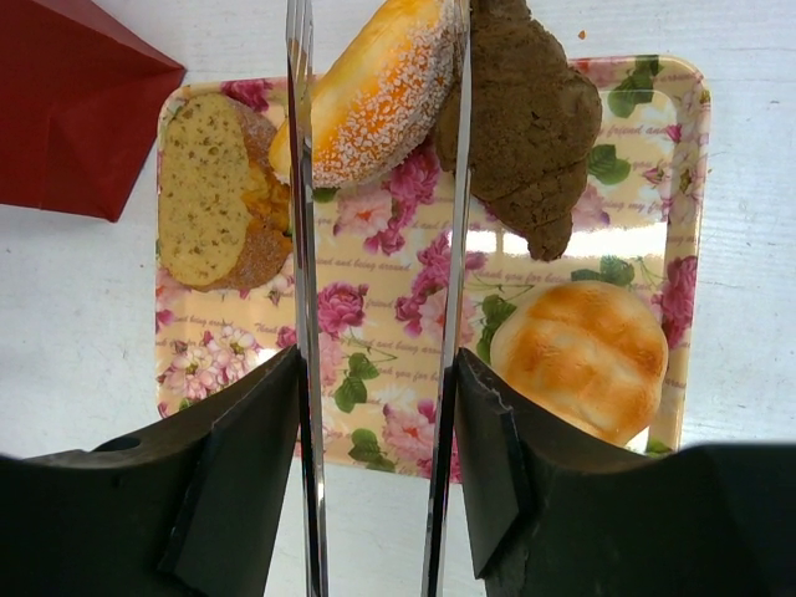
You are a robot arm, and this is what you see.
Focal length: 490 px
### How is the round bun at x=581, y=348 positioned relative to the camera? Give its x, y, z in millimetres, where the axes are x forward, y right, z down.
203, 76, 18

### How far and in which direction is the orange sugared pastry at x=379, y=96 from the gripper's fingertips? Give it as x, y, z in millimetres using camera axes x forward, y right, z down.
53, -1, -104

